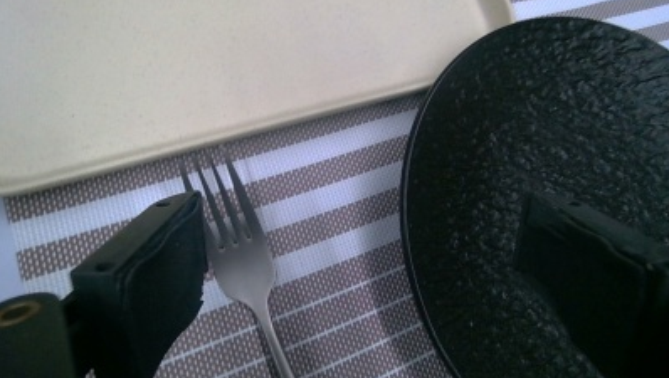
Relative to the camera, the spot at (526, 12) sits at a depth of 0.213 m.
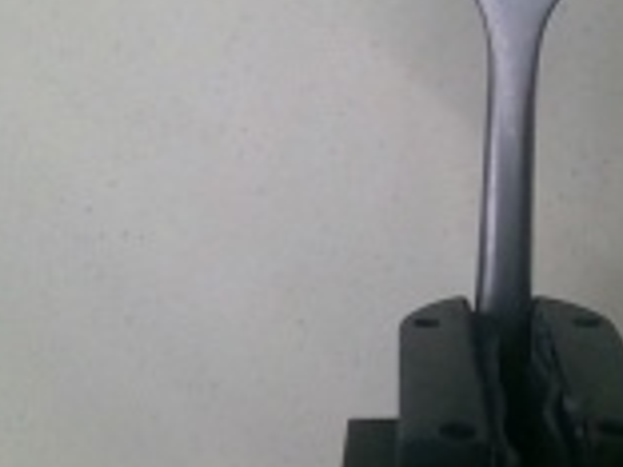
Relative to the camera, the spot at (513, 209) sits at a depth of 0.094 m.
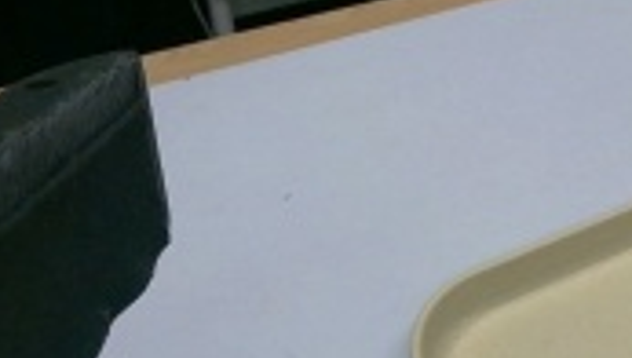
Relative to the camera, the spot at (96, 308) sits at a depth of 0.082 m.
